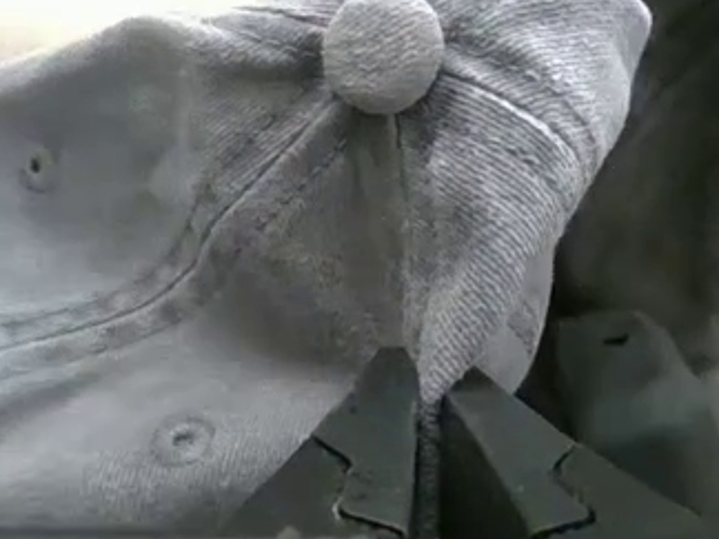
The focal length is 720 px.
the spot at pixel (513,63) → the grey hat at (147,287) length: 0.073 metres
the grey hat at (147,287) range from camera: 0.128 metres
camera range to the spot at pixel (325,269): 0.119 metres
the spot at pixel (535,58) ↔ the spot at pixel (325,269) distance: 0.047 metres
